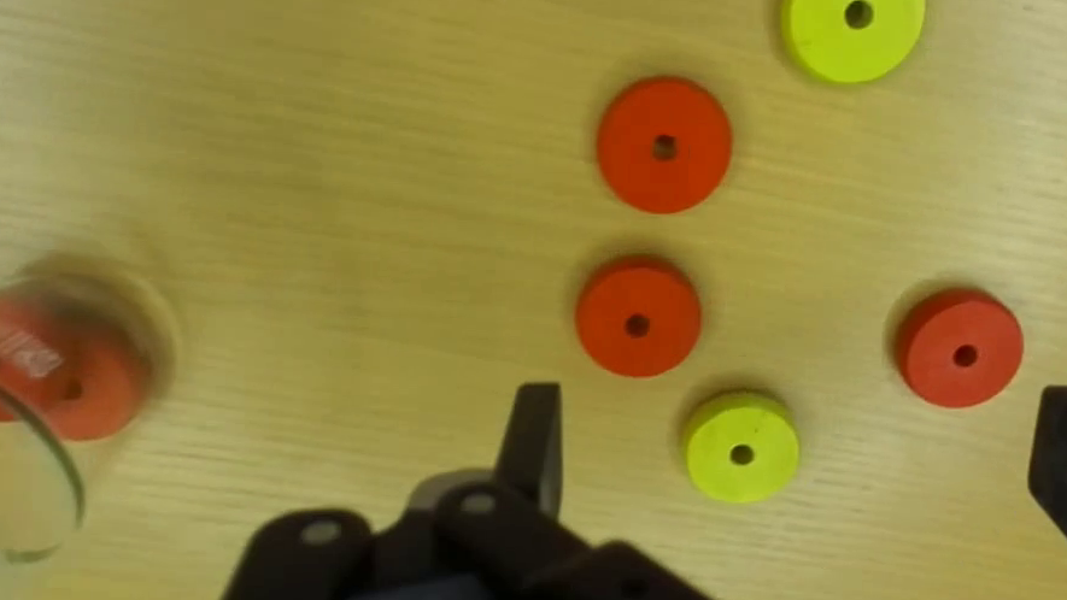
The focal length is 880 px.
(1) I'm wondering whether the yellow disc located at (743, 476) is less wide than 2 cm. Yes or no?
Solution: no
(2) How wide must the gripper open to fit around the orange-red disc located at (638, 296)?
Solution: 3.7 cm
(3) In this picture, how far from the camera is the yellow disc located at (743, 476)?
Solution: 28.1 cm
